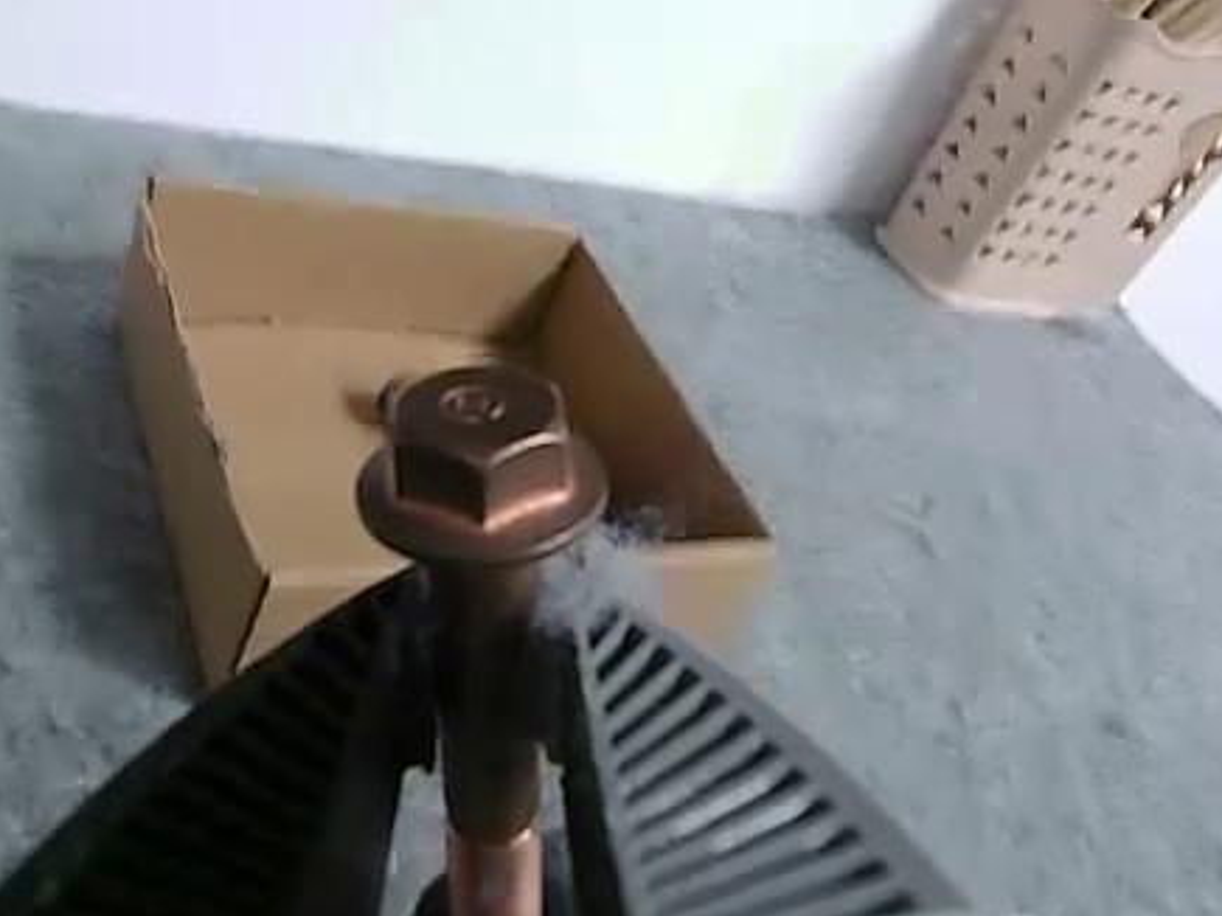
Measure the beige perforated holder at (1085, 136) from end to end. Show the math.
Actual size ~ 15.6 cm
Edges: (995, 311), (1159, 32)
Size in the image = sqrt((1159 - 995)**2 + (311 - 32)**2) = 324 px
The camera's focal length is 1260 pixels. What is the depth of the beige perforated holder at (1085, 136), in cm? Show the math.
Depth = focal length * actual size / size in the image = 1260 * 15.6 / 324 = 60.7 cm
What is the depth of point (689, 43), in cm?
57.3
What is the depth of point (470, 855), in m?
0.123
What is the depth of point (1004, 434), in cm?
57.4
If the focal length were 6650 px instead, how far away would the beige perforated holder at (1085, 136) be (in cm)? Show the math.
Depth = focal length * actual size / size in the image = 6650 * 15.6 / 324 = 320.2 cm
